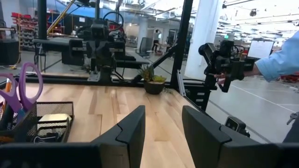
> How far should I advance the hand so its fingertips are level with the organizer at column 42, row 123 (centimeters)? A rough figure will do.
21 centimeters.
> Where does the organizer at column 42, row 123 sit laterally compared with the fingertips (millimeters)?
Left 275 millimeters.
